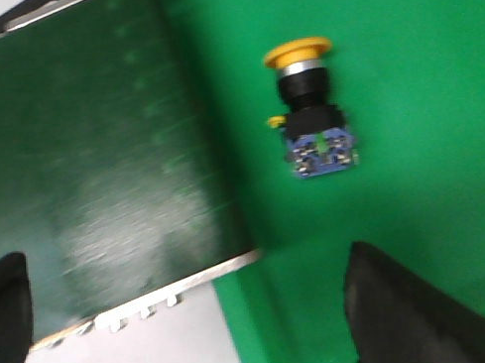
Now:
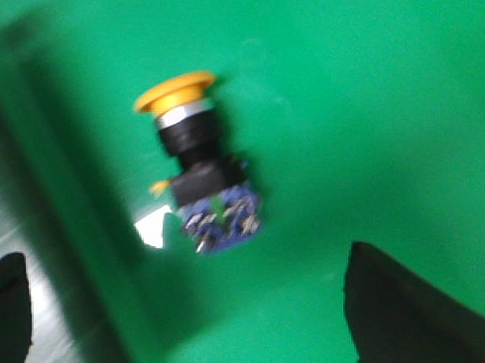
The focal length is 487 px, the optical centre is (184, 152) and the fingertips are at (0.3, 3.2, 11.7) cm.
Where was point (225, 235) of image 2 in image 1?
[324, 163]
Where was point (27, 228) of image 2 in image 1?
[185, 125]
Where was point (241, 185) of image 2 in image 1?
[342, 128]
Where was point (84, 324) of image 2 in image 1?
[220, 198]
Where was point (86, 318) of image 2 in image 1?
[222, 194]
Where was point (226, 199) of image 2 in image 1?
[327, 137]
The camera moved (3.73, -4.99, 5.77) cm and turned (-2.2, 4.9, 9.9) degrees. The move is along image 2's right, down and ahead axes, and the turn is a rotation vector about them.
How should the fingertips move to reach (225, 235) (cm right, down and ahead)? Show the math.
Match in image 1: (324, 163)
Lens distortion: small
Corrected for the turn = (324, 163) rotated by (2.2, -4.9, -9.9) degrees = (278, 124)
Disparity in y = 124 - 235 = -111 px
Pixels from centre = 124 - 152 = -28 px
Depth = (focal length · move down - pixels from centre · move ahead) / disparity = (487 · (-4.99) - (-28) · 5.77) / (-111) = (-2430.13 - (-161.56)) / (-111) = -2268.57 / (-111) = 20.4 cm
Right of the camera = (x - centre x) · depth / focal length = (225 - 184) · 20.4 / 487 = 1.7 cm
Down from the camera = (y - centre y) · depth / focal length = (235 - 152) · 20.4 / 487 = 3.5 cm
Offset = (right, down, depth) - fingertips = (1.7, 3.5, 20.4) - (0.3, 3.2, 11.7) = (1.4, 0.3, 8.7) cm
Between the fingers? no
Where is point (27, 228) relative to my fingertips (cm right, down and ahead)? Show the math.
Match in image 1: (185, 125)
Lens distortion: small
Corrected for the turn = (185, 125) rotated by (2.2, -4.9, -9.9) degrees = (137, 110)
Disparity in y = 110 - 228 = -118 px
Pixels from centre = 110 - 152 = -42 px
Depth = (focal length · move down - pixels from centre · move ahead) / disparity = (487 · (-4.99) - (-42) · 5.77) / (-118) = (-2430.13 - (-242.34)) / (-118) = -2187.79 / (-118) = 18.5 cm
Right of the camera = (x - centre x) · depth / focal length = (27 - 184) · 18.5 / 487 = -6.0 cm
Down from the camera = (y - centre y) · depth / focal length = (228 - 152) · 18.5 / 487 = 2.9 cm
Offset = (right, down, depth) - fingertips = (-6.0, 2.9, 18.5) - (0.3, 3.2, 11.7) = (-6.3, -0.3, 6.8) cm
Between the fingers? no
